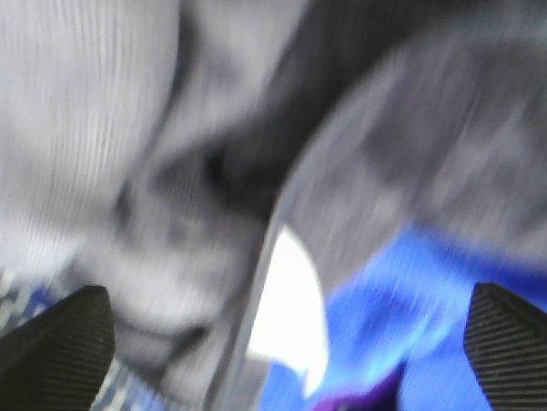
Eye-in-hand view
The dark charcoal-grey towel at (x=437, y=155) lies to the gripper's right.
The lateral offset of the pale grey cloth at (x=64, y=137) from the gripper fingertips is 6cm left.
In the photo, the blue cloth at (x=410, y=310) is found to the right of the gripper.
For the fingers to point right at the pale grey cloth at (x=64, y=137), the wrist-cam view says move up.
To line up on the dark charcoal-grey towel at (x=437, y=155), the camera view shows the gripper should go up.
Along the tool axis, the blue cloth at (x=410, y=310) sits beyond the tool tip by 4cm.
